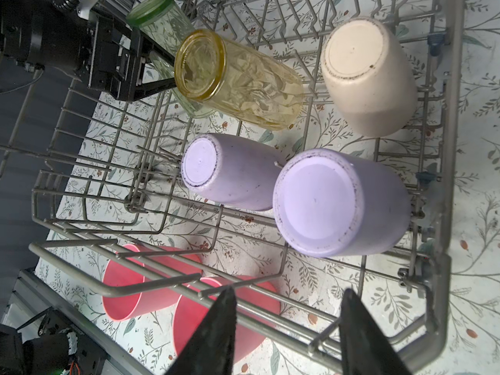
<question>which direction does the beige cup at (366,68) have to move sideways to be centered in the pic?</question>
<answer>left</answer>
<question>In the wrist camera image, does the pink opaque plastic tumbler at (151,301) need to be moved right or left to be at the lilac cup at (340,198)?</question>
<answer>right</answer>
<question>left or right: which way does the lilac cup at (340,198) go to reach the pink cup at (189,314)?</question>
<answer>left</answer>
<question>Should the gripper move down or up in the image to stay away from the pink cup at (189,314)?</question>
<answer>up</answer>
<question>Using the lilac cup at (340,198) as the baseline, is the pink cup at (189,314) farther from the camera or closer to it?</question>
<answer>farther</answer>
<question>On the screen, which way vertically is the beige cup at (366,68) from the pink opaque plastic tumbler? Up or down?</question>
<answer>up</answer>
